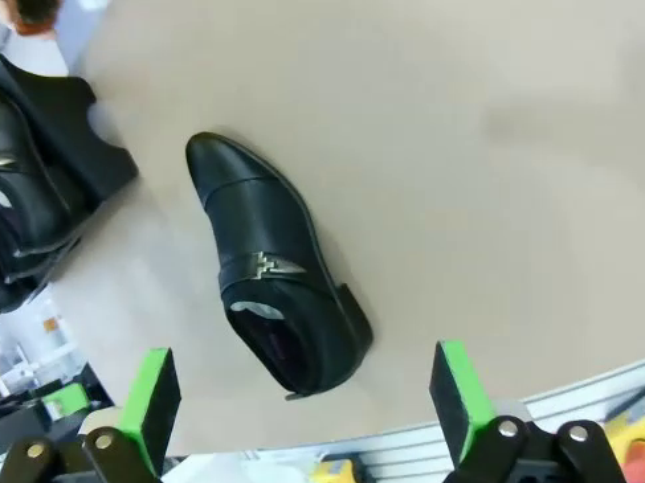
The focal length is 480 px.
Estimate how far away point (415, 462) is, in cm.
65.4
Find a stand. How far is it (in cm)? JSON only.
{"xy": [86, 136], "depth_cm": 54.5}
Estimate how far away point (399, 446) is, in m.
0.663
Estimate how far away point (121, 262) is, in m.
0.668
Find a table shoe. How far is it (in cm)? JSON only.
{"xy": [273, 261], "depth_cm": 40.2}
